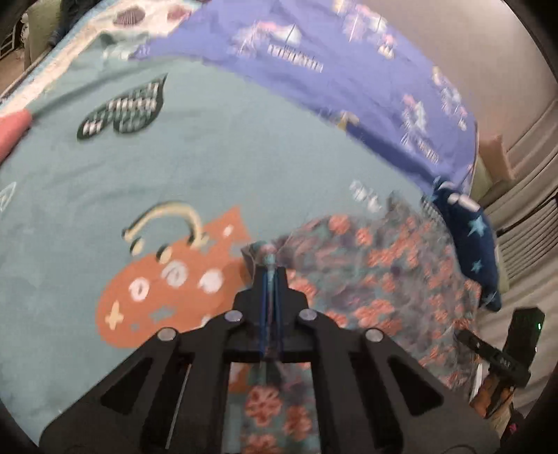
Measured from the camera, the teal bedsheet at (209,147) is 21.3 cm away.
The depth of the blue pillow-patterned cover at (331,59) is 51.9 cm.
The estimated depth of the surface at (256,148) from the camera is 22.2 cm.
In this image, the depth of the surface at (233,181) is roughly 19.4 cm.
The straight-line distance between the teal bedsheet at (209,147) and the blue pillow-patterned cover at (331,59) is 59.9 cm.
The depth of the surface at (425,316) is 18.0 cm.
